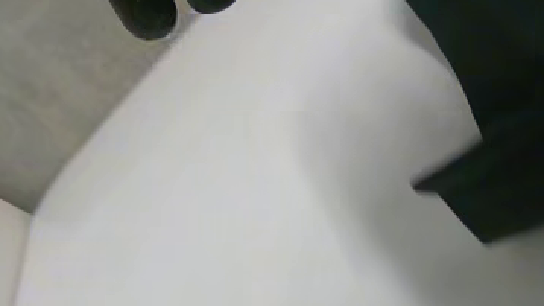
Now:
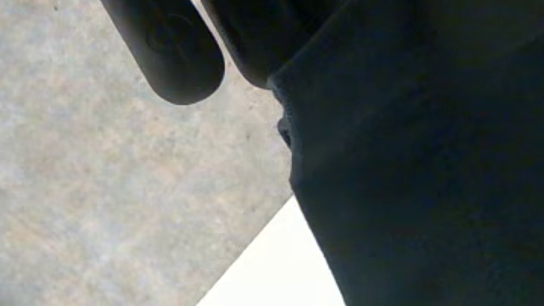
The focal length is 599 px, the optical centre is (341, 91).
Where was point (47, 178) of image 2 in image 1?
out of view
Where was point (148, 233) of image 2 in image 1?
[44, 12]
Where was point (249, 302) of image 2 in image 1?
[180, 101]
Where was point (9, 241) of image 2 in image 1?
out of view
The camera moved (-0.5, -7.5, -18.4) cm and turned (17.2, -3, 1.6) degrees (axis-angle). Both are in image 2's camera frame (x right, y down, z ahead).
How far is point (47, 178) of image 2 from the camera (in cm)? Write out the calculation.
Match in image 1: out of view, so can't triangulate
Depth by eye ≈ 71.0 cm
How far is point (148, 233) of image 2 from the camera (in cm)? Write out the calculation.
Match in image 1: (44, 12)
Lens distortion: small
Without the rotation = (44, 12) rotated by (-17.2, 3, -1.6) degrees = (81, 201)
Parallax in x = 81 - 148 = -67 px
Pixels from centre = 81 - 341 = -260 px
Depth = (focal length * move right - pixels from centre * move ahead) / parallax = (599 * (-0.5) - (-260) * (-18.4)) / (-67) = (-299.5 - 4784) / (-67) = -5083.5 / (-67) = 75.9 cm
